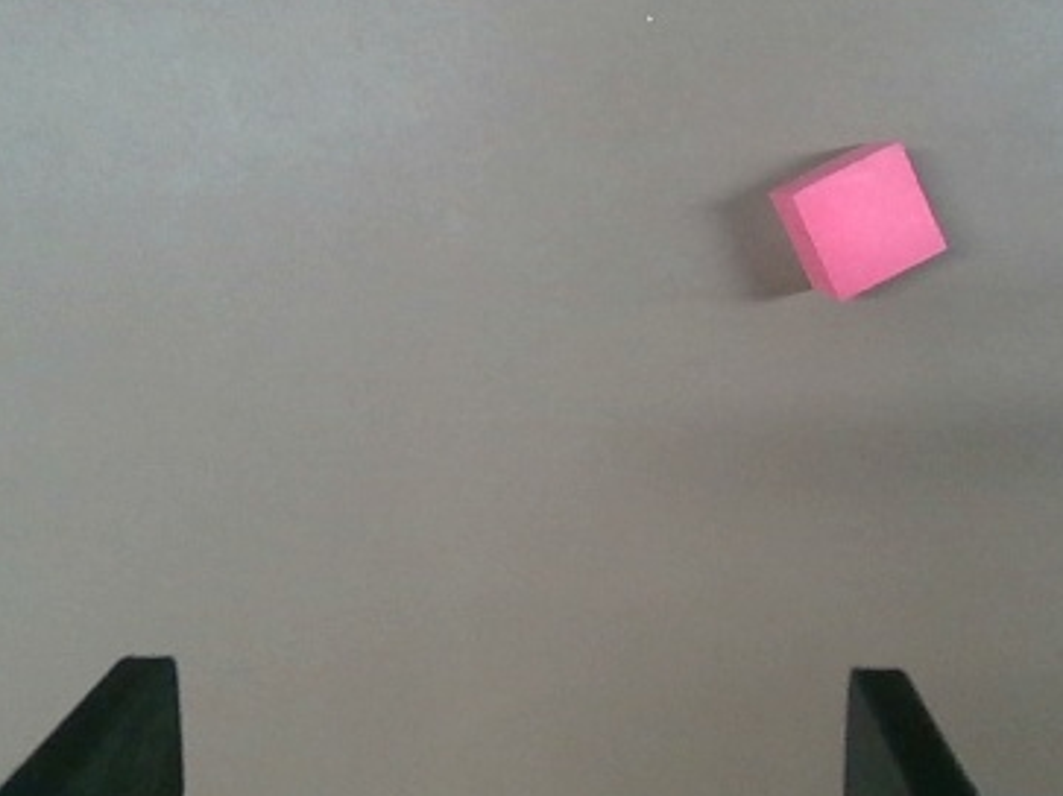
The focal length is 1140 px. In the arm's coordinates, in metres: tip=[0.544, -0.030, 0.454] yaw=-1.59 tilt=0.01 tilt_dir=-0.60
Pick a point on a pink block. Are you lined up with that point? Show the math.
Pink block: at (859, 223)
Where the gripper would land: (563, 350)
Offset right in the image ≈ 0.147 m
Offset up in the image ≈ 0.067 m
Image right, in the arm's axes = (cos(yaw), sin(yaw)) = (cos(-1.59), sin(-1.59)) = (-0.019, -1.000)
Image up, in the arm's axes = (-sin(yaw), cos(yaw)) = (1.000, -0.019)
Move = offset right × image right + offset up × image up = 0.147 × (-0.019, -1.000) + 0.067 × (1.000, -0.019) = (0.064, -0.148) m
Goal = tip + move = (0.544, -0.030) + (0.064, -0.148) = (0.608, -0.178) m
Distance to move = √(0.064² + (-0.148)²) = 0.161 m
Lined up (within 0.02 m)? 0.161 ≥ 0.02, so no
